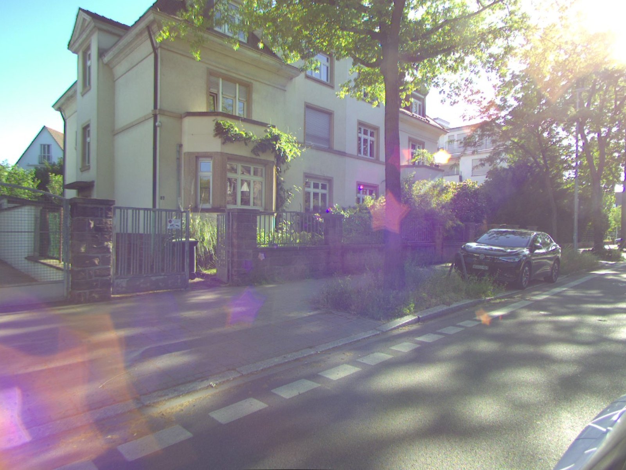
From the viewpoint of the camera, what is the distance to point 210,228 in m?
12.9

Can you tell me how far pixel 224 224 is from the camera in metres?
9.56

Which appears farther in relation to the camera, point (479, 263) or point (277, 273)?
point (479, 263)

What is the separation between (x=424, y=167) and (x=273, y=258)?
16120mm

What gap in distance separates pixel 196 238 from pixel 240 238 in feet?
6.16

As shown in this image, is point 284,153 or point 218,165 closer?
point 218,165

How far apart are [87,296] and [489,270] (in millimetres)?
8584

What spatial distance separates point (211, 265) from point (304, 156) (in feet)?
26.5

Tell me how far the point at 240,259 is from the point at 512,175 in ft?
80.3

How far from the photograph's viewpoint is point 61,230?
8.05m

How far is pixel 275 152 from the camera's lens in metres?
15.1

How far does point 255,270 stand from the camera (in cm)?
951

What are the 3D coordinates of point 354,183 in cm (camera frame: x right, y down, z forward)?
(214, -261, 2053)

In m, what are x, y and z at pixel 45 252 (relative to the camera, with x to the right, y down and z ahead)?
(-6.56, 0.41, 9.13)

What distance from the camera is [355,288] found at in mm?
8271

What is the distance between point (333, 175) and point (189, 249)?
414 inches

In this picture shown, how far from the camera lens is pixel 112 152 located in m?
15.7

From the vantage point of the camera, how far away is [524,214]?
89.2 ft

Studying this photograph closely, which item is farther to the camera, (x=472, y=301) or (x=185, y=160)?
(x=185, y=160)

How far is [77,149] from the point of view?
17.1m

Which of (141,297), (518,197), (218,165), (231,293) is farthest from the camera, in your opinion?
(518,197)

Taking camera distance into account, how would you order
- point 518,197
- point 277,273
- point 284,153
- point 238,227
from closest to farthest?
point 238,227, point 277,273, point 284,153, point 518,197

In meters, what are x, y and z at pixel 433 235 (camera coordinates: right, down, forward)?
(4.96, 0.02, 16.44)
